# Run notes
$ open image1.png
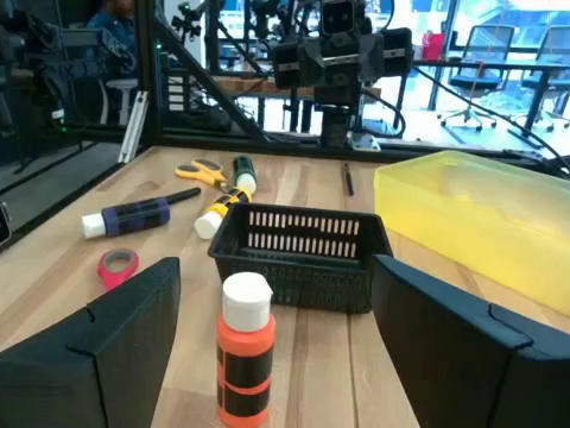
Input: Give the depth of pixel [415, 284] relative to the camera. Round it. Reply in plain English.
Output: From the lens, pixel [415, 284] is about 9 cm away.
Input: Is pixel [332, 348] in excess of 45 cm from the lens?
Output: no
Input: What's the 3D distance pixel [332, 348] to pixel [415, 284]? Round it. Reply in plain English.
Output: In the real scene, pixel [332, 348] and pixel [415, 284] are separated by 23 cm, point to point.
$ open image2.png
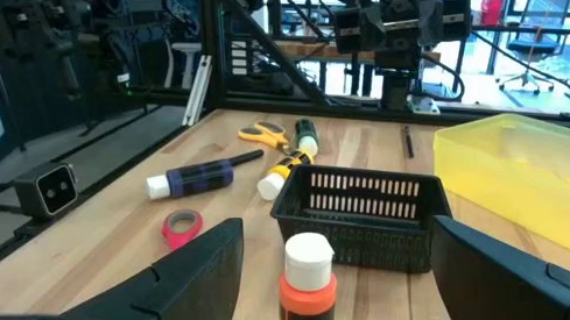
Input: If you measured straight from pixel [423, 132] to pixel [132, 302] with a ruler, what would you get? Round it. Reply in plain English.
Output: Straight-line distance, pixel [423, 132] to pixel [132, 302]: 67 cm.
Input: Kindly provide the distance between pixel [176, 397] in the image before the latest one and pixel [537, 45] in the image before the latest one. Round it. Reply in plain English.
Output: The estimated distance from pixel [537, 45] in the image before the latest one to pixel [176, 397] in the image before the latest one is 553 cm.
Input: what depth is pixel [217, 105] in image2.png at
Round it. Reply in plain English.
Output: By my estimate, pixel [217, 105] in image2.png is 79 cm from the camera.
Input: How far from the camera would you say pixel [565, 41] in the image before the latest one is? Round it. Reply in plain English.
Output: Pixel [565, 41] in the image before the latest one is at a depth of 447 cm.
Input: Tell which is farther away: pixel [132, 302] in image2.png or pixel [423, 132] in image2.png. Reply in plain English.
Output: Of pixel [132, 302] in image2.png and pixel [423, 132] in image2.png, the one with the larger depth is pixel [423, 132] in image2.png.
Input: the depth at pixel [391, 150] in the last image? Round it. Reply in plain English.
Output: The distance between the lens and pixel [391, 150] in the last image is 59 cm.
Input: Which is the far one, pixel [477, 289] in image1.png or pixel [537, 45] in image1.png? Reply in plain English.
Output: Checking pixel [477, 289] in image1.png against pixel [537, 45] in image1.png, the farther from the camera turns out to be pixel [537, 45] in image1.png.
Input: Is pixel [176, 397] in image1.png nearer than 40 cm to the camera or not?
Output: yes
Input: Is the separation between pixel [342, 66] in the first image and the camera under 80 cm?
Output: yes
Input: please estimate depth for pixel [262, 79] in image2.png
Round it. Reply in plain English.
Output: The camera's distance to pixel [262, 79] in image2.png comes out to 85 cm.
